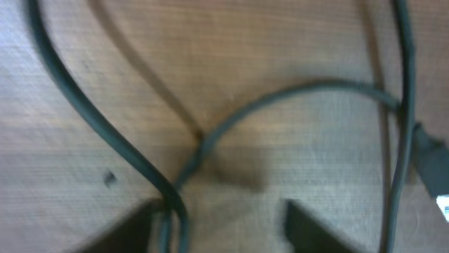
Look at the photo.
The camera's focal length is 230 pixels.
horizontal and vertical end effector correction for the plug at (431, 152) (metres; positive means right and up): 0.099, 0.015
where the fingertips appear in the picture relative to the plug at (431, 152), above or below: below
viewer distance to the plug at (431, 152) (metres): 0.107
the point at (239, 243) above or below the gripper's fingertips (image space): below
